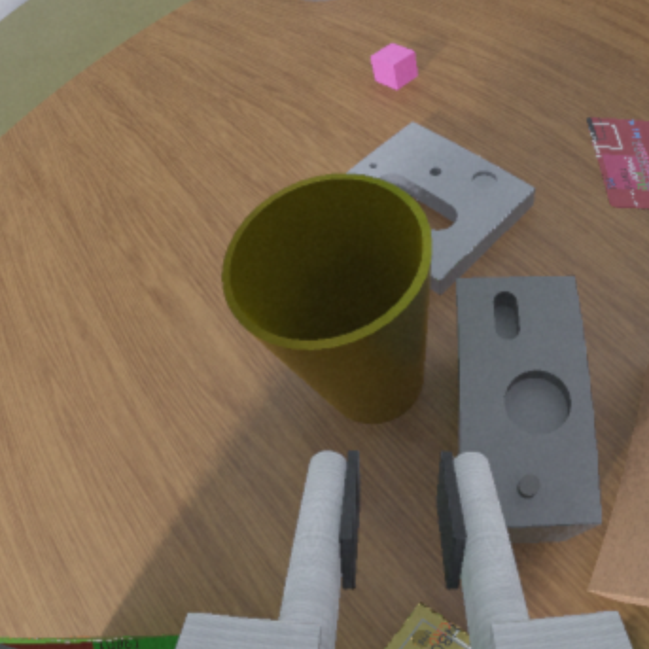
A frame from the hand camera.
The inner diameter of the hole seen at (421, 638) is 0.8 cm.
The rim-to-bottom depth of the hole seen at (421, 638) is 0.4 cm.
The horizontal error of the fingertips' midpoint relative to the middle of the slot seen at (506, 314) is 8.1 cm.
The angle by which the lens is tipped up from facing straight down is 32°.
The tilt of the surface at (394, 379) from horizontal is 84°.
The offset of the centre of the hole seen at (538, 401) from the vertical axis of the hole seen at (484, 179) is 15.7 cm.
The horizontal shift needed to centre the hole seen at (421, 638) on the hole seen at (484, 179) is 24.5 cm.
